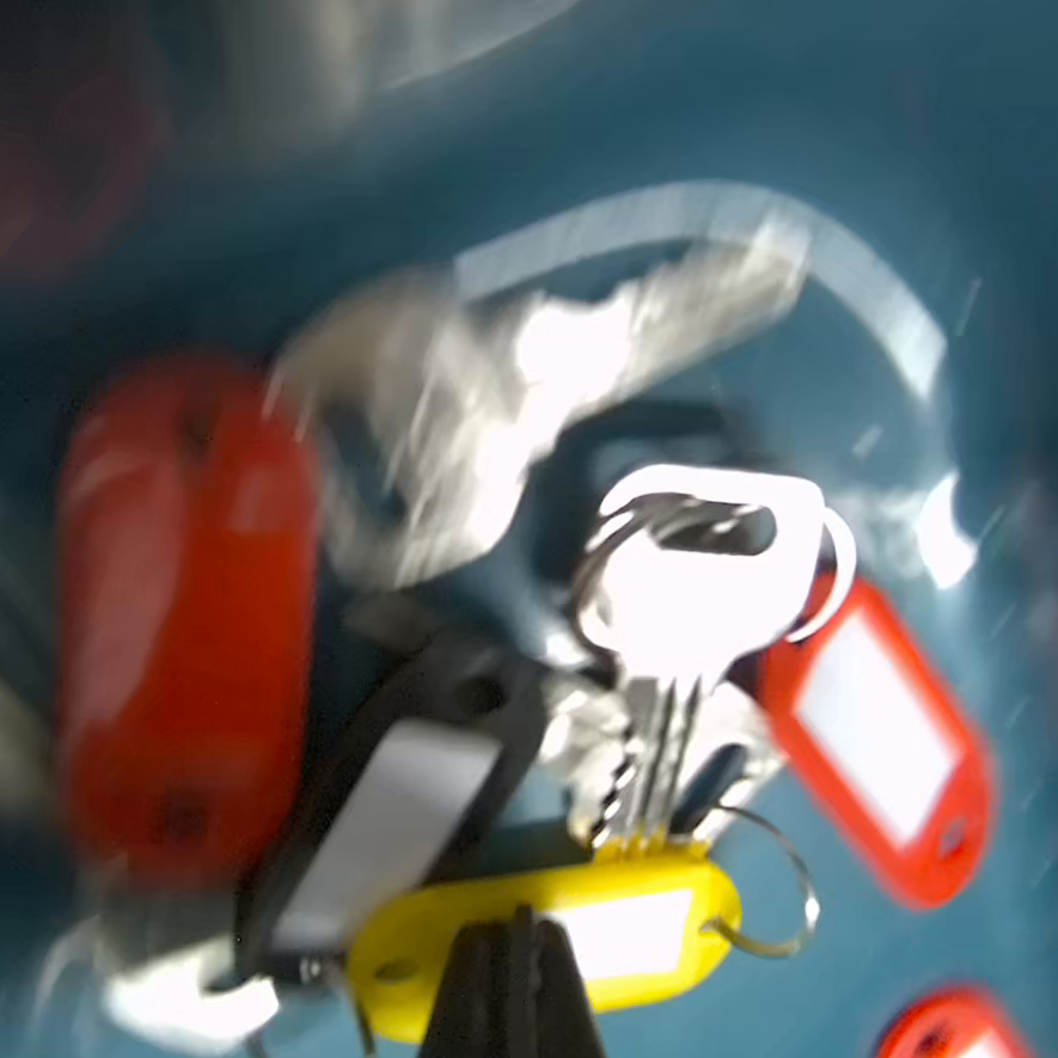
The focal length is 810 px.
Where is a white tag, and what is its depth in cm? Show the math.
Position in the image: (413, 795)
Opposite edges: (320, 951), (453, 727)
Size in pixels = sqrt((453 - 320)^2 + (951 - 727)^2) = 261 px
Physical size ≈ 2.8 cm
Distance = focal length * physical size / size in pixels = 810 * 2.8 / 261 = 8.7 cm
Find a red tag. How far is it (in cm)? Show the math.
Position in the image: (875, 735)
Opposite edges: (816, 800), (955, 704)
Size in pixels = sqrt((955 - 816)^2 + (800 - 704)^2) = 169 px
Physical size ≈ 2.0 cm
Distance = focal length * physical size / size in pixels = 810 * 2.0 / 169 = 9.6 cm
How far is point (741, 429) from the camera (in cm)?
8.4
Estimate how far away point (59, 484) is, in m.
0.072
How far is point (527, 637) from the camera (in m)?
0.086
